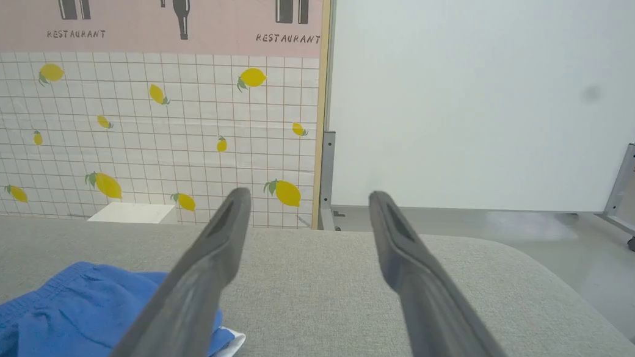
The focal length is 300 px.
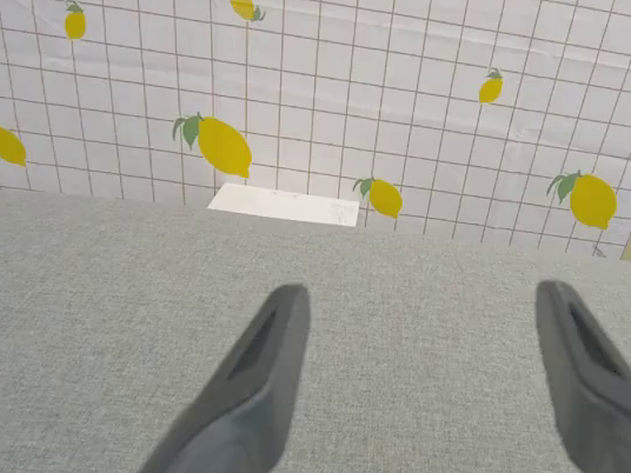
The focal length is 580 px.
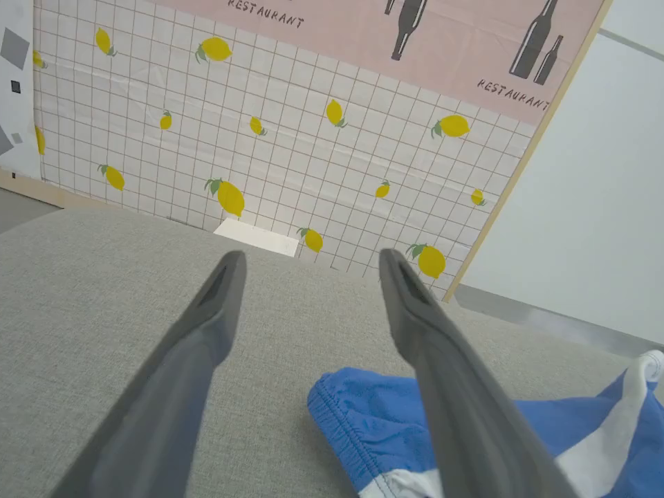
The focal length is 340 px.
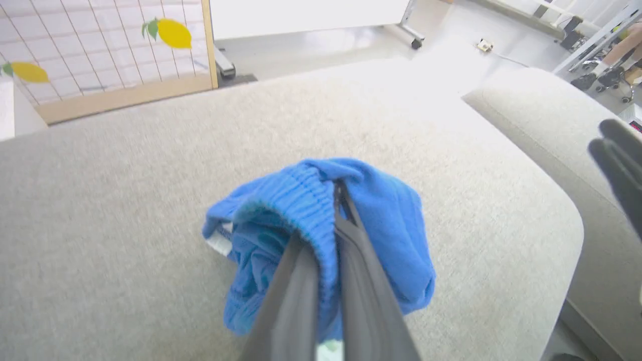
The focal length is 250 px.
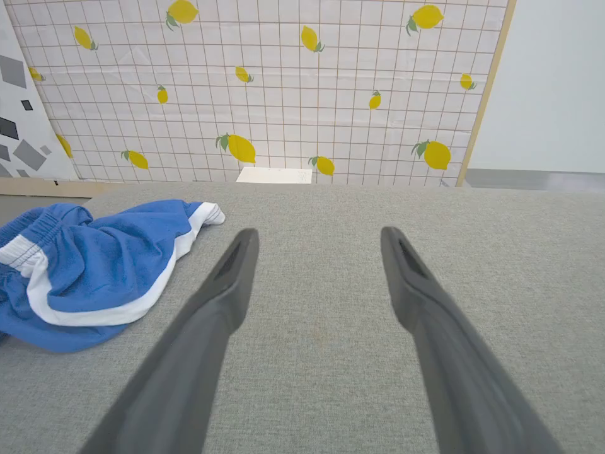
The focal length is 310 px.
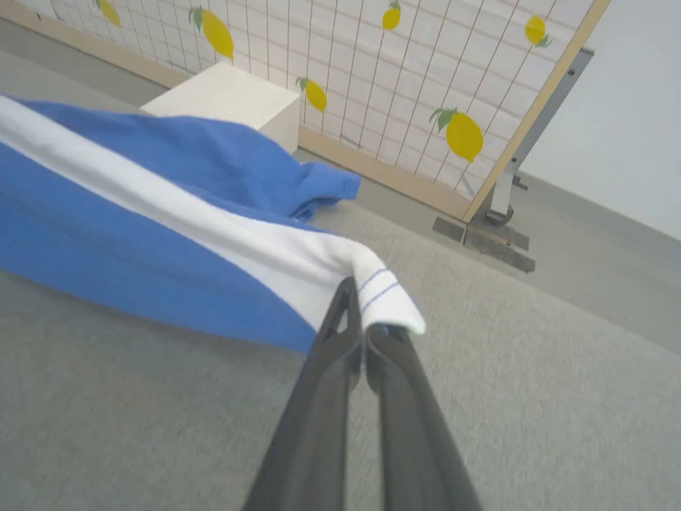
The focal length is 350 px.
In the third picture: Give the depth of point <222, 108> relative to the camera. 799mm
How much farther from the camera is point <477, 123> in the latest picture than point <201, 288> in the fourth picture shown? 484mm
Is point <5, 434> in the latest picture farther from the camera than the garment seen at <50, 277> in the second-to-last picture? no
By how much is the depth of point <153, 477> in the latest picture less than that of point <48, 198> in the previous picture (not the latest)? 901mm
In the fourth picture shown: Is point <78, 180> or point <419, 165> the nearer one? point <78, 180>
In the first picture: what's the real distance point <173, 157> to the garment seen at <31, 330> 798mm
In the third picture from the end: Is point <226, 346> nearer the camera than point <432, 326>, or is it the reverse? point <226, 346>
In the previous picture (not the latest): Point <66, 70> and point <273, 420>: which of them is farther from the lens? point <66, 70>
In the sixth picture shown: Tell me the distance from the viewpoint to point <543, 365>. 249mm
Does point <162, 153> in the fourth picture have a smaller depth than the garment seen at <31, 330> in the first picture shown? no
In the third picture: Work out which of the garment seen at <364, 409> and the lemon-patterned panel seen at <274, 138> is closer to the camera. the garment
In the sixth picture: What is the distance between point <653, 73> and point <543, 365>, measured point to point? 698mm
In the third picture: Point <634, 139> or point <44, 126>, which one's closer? point <44, 126>
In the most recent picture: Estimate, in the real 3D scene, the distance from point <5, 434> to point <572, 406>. 332mm
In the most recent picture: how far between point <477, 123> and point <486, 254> 290mm
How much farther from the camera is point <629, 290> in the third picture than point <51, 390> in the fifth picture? 971mm
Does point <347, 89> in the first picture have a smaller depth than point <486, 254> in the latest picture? no
